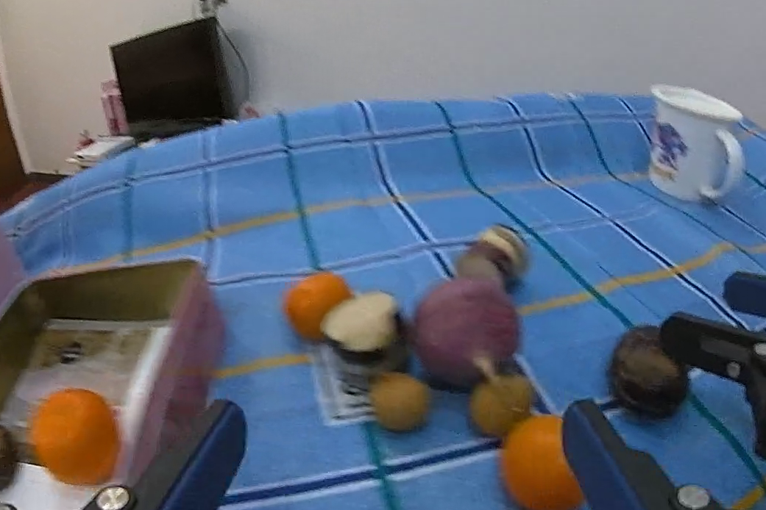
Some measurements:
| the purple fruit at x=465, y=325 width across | 1.8 in. |
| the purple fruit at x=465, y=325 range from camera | 7.4 in. |
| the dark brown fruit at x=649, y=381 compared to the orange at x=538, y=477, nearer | The orange. |
